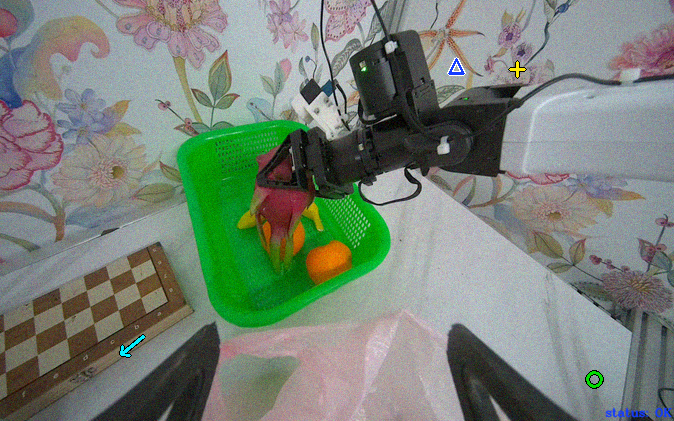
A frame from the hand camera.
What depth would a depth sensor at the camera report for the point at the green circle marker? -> ~368 mm
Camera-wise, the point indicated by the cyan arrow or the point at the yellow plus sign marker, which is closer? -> the point indicated by the cyan arrow
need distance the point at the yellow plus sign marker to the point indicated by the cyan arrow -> ~781 mm
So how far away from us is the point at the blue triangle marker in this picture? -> ~544 mm
